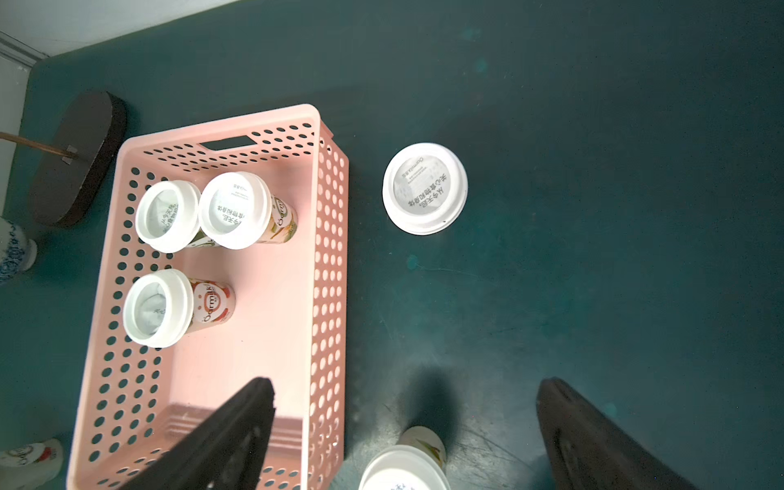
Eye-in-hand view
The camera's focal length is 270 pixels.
Suppose two copies of the pink basket near column 151, row 392 slid sideways at the same speed in opposite directions. Which way, right or left, is the one that exits the photo first going?

left

Cropping away the half of the image with the pink basket near column 151, row 392, which half would be kept, left or right?

right

